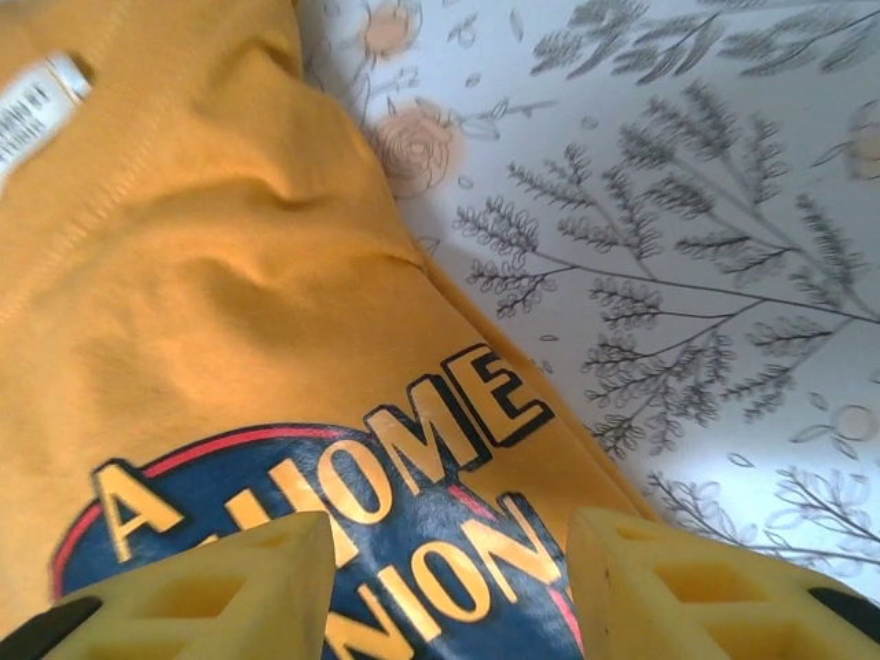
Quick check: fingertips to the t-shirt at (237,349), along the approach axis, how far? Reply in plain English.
In the pointing direction, the distance still to close between the jaws and the t-shirt at (237,349) is 51 millimeters.
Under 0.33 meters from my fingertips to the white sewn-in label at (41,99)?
yes
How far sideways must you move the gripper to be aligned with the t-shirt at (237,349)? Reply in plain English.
To line the gripper up with the t-shirt at (237,349), it needs to move 53 millimeters left.
